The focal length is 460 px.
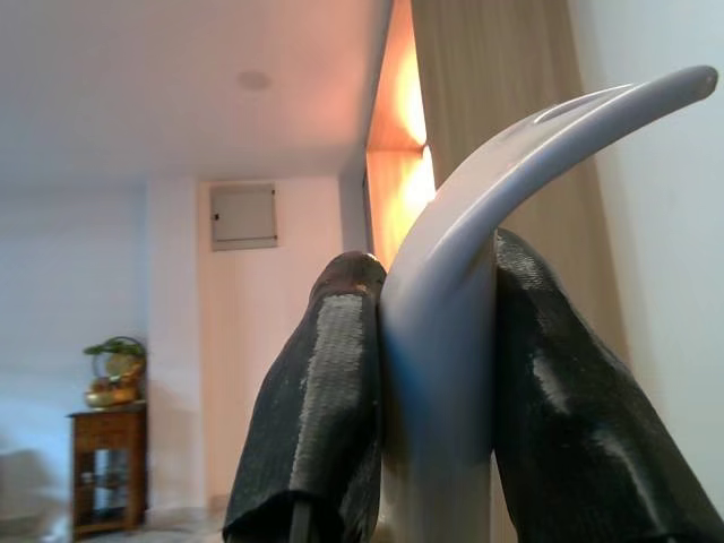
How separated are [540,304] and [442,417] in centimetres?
2.3

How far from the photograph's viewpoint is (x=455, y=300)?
0.064m

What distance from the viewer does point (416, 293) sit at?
0.213ft

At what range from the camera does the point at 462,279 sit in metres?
0.063

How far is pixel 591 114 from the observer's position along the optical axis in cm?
5.9

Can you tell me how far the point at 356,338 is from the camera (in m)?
0.063

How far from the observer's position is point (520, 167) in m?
0.060

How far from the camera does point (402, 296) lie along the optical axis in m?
0.067

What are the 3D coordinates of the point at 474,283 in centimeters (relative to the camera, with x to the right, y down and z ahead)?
(1.6, 0.3, 6.5)

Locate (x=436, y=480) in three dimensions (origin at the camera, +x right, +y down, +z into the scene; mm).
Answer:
(12, 36, 75)

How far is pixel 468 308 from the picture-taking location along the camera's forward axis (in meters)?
0.065

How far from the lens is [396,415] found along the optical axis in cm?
7.2

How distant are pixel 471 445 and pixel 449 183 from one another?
0.043 m

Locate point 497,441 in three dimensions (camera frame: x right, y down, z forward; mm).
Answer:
(20, 27, 68)
